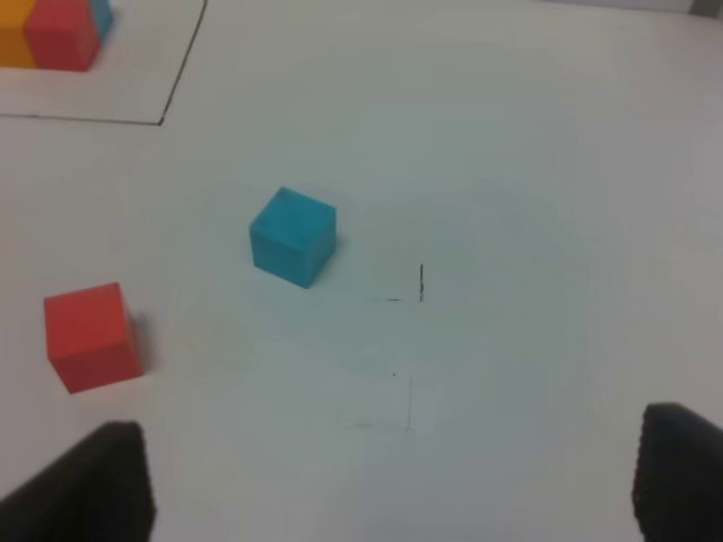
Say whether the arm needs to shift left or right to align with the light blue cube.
left
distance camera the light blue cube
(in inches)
about 16.4 inches
